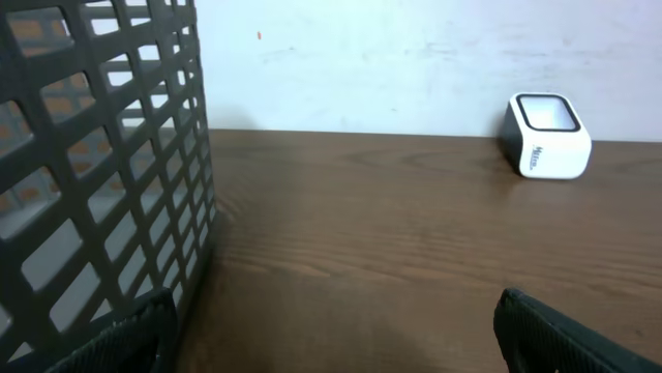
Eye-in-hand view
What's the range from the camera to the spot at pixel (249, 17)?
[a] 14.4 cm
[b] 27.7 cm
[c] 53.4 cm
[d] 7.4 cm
[c]
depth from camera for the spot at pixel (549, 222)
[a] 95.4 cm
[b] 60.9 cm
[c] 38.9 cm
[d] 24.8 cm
[c]
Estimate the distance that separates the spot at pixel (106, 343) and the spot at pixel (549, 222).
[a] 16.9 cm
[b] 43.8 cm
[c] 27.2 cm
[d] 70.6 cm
[b]
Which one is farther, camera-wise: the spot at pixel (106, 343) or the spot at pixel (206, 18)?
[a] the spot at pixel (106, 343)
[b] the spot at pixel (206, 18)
[b]
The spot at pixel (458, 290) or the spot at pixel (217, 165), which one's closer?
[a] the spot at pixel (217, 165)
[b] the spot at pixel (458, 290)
[b]
